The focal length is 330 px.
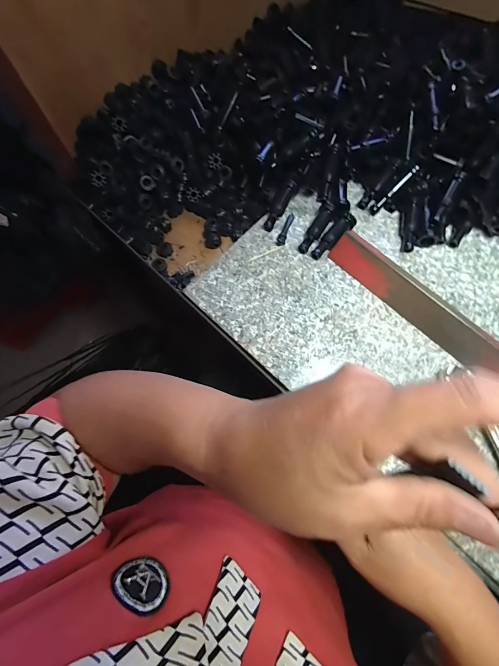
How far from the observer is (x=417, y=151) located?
41.5cm

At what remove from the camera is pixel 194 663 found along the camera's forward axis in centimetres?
18.2

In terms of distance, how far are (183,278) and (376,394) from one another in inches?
13.57

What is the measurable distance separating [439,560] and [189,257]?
1.291 ft

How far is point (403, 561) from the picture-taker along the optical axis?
0.229 m

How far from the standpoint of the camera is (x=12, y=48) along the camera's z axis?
0.318 meters

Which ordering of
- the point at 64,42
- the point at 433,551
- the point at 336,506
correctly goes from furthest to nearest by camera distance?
the point at 64,42, the point at 433,551, the point at 336,506

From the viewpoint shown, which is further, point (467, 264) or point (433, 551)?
point (467, 264)

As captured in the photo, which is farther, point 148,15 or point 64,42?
point 148,15

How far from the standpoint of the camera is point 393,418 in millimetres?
109

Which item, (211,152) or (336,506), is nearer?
(336,506)

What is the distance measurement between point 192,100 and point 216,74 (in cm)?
7.3

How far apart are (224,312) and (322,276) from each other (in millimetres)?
125

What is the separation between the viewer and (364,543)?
0.787ft

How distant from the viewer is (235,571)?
24.9 cm

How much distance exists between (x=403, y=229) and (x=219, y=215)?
236mm

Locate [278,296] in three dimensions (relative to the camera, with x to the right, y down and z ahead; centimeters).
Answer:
(3.4, -4.3, 39.2)

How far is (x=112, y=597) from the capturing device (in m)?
0.199

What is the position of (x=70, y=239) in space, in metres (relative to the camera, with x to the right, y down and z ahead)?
(-0.231, -0.121, 0.428)

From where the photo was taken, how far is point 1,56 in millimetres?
312

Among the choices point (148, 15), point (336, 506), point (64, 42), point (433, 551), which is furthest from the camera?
point (148, 15)

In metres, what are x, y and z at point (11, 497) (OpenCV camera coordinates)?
(-0.140, 0.097, 0.195)

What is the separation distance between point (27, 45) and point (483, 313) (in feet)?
1.839
